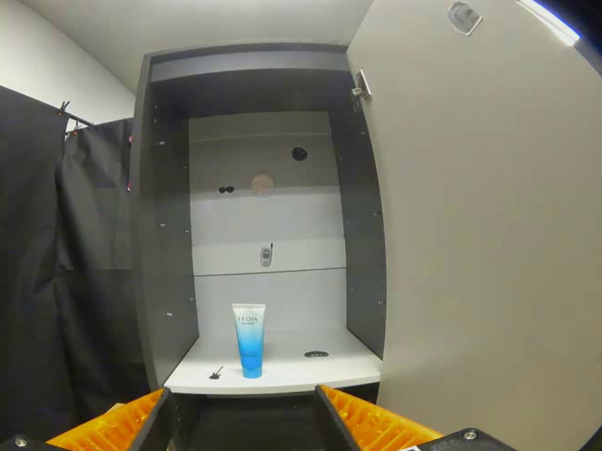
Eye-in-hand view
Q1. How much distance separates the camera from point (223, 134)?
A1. 69.5 centimeters

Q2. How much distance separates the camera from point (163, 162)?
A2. 46.6 centimeters

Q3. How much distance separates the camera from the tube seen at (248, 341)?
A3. 38.9 centimeters

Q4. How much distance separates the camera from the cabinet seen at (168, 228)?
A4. 46.9 centimeters

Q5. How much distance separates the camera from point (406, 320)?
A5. 33.1 centimeters

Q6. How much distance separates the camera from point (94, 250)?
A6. 83.9 centimeters

